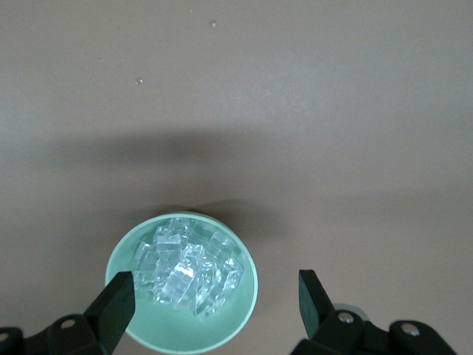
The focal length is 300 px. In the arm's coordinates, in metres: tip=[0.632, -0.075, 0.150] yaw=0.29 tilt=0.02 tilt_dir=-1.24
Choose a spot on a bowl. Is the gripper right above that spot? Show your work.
Bowl: pixel (180, 335)
Spot straight below the gripper: (223, 217)
Gap right in the image ≈ -0.044 m
Gap up in the image ≈ -0.120 m
Image right, in the arm's axes = (cos(yaw), sin(yaw)) = (cos(0.29), sin(0.29)) = (0.958, 0.286)
Image up, in the arm's axes = (-sin(yaw), cos(yaw)) = (-0.286, 0.958)
Move = gap right · image right + gap up · image up = -0.044 · (0.958, 0.286) + (-0.120) · (-0.286, 0.958) = (-0.008, -0.128) m
New position = tip + move = (0.632, -0.075) + (-0.008, -0.128) = (0.624, -0.203) m
Distance to move = √((-0.008)² + (-0.128)²) = 0.128 m
Lined up (within 0.02 m)? 0.128 ≥ 0.02, so no
